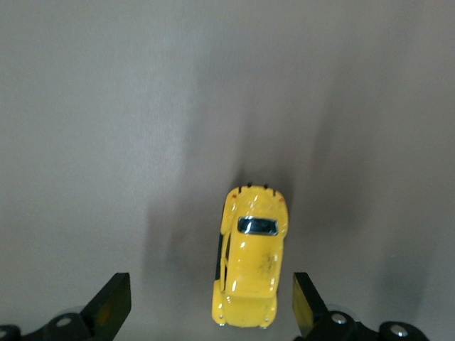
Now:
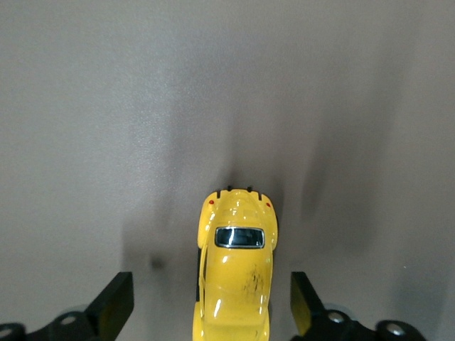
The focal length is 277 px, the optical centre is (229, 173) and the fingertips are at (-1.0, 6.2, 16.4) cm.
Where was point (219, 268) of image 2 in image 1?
[239, 250]
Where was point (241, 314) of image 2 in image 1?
[256, 288]
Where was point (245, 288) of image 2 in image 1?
[261, 267]
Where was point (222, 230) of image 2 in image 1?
[242, 220]
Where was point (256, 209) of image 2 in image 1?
[271, 203]
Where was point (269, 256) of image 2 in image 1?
[281, 242]
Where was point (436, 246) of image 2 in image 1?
[419, 237]
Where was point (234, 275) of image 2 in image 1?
[251, 257]
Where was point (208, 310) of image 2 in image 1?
[228, 284]
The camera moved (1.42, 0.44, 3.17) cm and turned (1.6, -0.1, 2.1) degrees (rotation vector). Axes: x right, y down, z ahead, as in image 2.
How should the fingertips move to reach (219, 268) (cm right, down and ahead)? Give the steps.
In image 1: (239, 250)
Lens distortion: small
Without the rotation = (239, 250) rotated by (-1.6, 0.1, -2.1) degrees = (243, 258)
Disparity in x = 243 - 219 = 24 px
Pixels from centre = 243 - 229 = 14 px
Depth = (focal length * move right - pixels from centre * move ahead) / disparity = (277 * 1.42 - 14 * 3.17) / 24 = (393.34 - 44.38) / 24 = 348.96 / 24 = 14.5 cm
Right of the camera = (x - centre x) * depth / focal length = (219 - 229) * 14.5 / 277 = -0.5 cm
Down from the camera = (y - centre y) * depth / focal length = (268 - 173) * 14.5 / 277 = 5.0 cm
Offset = (right, down, depth) - fingertips = (-0.5, 5.0, 14.5) - (-1.0, 6.2, 16.4) = (0.5, -1.2, -1.9) cm
Between the fingers? maybe
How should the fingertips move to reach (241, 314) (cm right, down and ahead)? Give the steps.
In image 1: (256, 288)
Lens distortion: small
Without the rotation = (256, 288) rotated by (-1.6, 0.1, -2.1) degrees = (261, 296)
Disparity in x = 261 - 241 = 20 px
Pixels from centre = 261 - 229 = 32 px
Depth = (focal length * move right - pixels from centre * move ahead) / disparity = (277 * 1.42 - 32 * 3.17) / 20 = (393.34 - 101.44) / 20 = 291.9 / 20 = 14.6 cm
Right of the camera = (x - centre x) * depth / focal length = (241 - 229) * 14.6 / 277 = 0.6 cm
Down from the camera = (y - centre y) * depth / focal length = (314 - 173) * 14.6 / 277 = 7.4 cm
Offset = (right, down, depth) - fingertips = (0.6, 7.4, 14.6) - (-1.0, 6.2, 16.4) = (1.6, 1.2, -1.8) cm
Between the fingers? maybe
